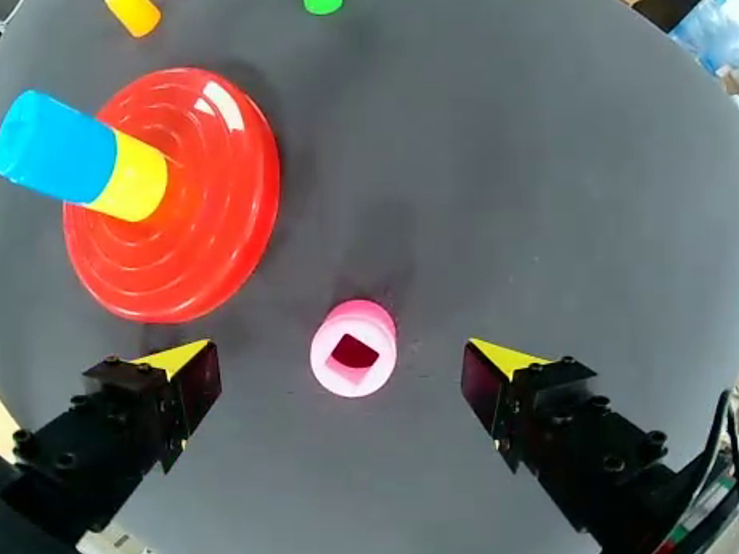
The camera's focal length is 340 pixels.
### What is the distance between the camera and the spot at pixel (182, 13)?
It's roughly 7.4 inches from the lens.

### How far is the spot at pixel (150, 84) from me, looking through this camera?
Maybe 6.4 inches.

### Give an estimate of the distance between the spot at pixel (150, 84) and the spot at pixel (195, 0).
approx 4.3 inches

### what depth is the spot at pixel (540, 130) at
7.2 inches or so.

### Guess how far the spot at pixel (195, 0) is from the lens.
It's 7.4 inches away.

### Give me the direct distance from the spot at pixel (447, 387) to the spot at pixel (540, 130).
The distance is about 6.7 inches.

